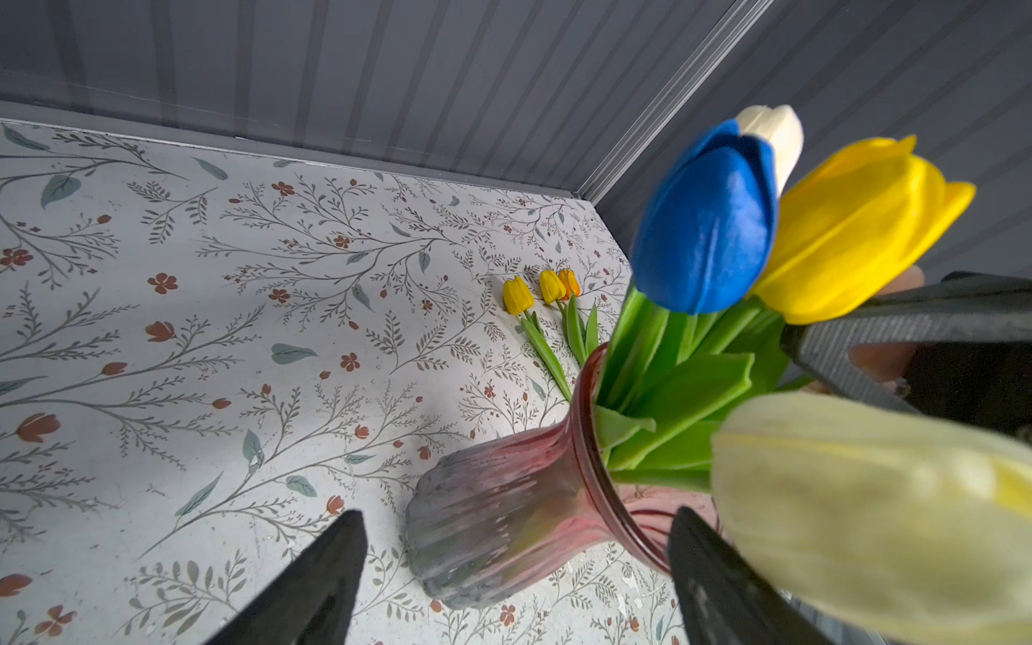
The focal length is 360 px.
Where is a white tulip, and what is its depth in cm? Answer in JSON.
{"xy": [876, 507], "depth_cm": 5.0}
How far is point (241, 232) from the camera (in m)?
0.33
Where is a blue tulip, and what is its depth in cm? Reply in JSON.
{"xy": [704, 240], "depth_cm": 8.2}
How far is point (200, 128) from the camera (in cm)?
35.5
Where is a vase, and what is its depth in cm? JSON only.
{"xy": [521, 498], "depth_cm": 19.7}
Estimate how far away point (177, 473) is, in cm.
22.7
